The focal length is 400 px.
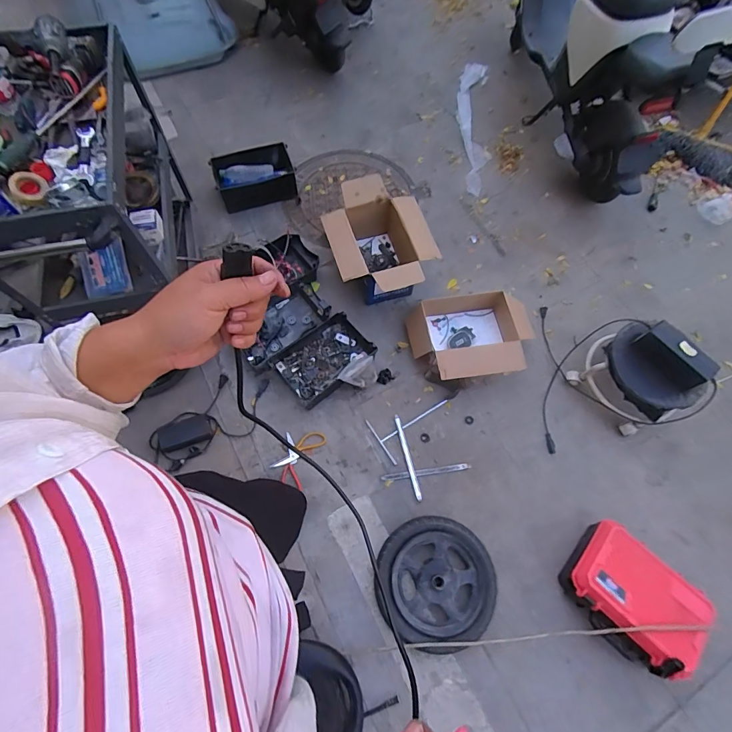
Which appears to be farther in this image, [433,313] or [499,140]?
[499,140]

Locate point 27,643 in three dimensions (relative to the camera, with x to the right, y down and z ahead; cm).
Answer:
(-13.7, 11.2, 16.3)

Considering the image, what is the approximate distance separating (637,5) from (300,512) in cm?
205.9

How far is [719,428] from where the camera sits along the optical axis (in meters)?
1.510

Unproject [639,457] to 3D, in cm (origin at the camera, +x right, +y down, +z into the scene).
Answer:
(96.9, 32.5, 143.4)

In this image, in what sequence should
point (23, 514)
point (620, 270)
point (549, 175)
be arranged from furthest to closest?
point (549, 175)
point (620, 270)
point (23, 514)

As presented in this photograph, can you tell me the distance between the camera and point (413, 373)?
1489mm

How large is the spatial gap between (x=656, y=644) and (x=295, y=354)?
4.512ft

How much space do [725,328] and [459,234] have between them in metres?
1.192

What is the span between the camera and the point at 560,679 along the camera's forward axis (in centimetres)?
115.9

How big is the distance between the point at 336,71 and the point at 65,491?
8.554ft

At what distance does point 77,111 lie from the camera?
1016 mm

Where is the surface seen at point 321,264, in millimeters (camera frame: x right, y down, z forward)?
(-187, -423, 1680)

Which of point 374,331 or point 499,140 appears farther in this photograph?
point 499,140

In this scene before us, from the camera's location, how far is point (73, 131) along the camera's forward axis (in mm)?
986

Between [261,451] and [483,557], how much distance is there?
785 mm

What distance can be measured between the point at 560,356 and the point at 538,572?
0.776 m

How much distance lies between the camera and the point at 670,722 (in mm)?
1132

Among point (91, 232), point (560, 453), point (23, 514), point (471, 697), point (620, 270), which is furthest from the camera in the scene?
point (620, 270)

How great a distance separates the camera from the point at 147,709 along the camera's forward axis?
0.183 meters

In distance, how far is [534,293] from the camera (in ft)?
5.544

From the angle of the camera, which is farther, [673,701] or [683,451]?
[683,451]

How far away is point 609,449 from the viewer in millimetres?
1441
